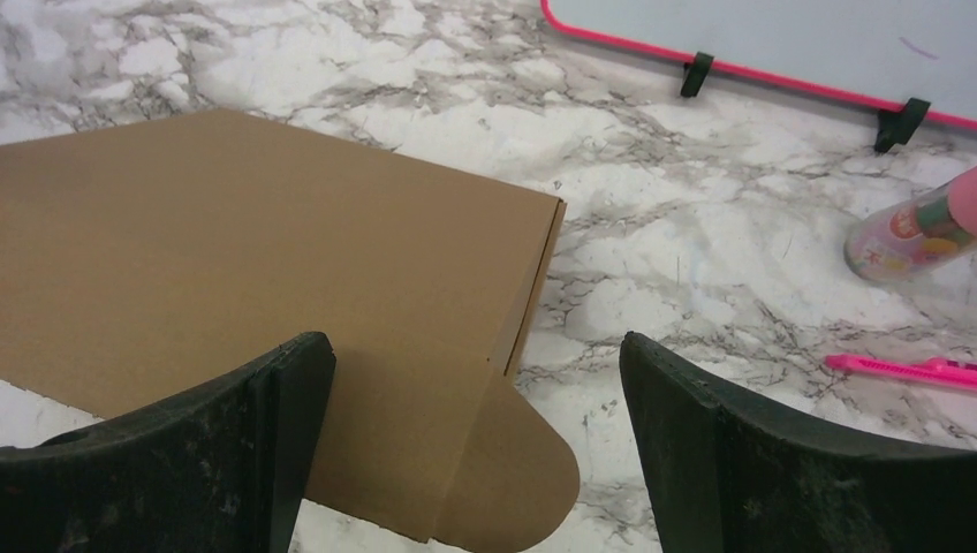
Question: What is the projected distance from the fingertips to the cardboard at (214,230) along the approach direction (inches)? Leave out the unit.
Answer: 2.6

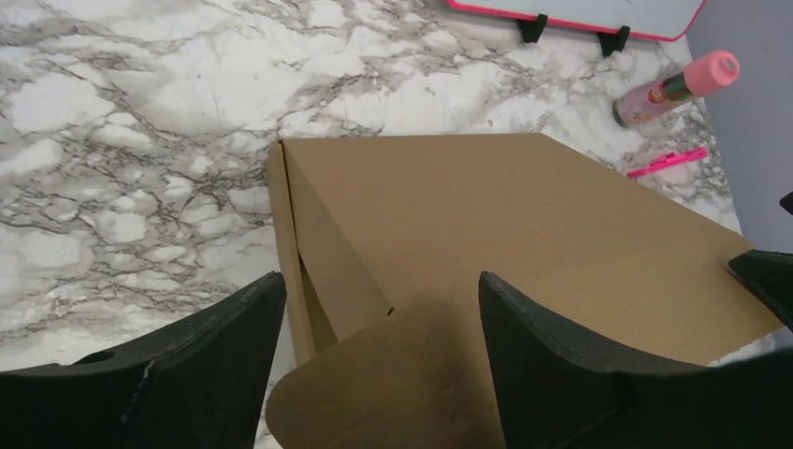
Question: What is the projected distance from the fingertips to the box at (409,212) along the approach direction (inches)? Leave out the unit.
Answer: 2.6

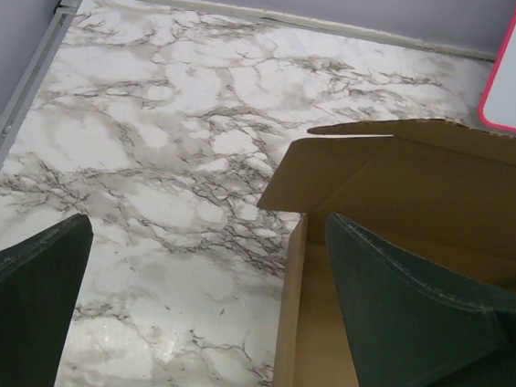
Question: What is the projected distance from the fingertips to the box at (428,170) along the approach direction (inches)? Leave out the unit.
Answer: 3.2

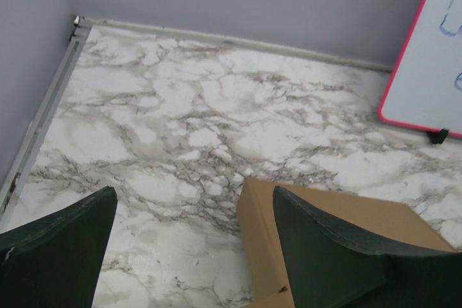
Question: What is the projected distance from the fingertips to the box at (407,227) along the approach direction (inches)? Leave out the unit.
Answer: 3.0

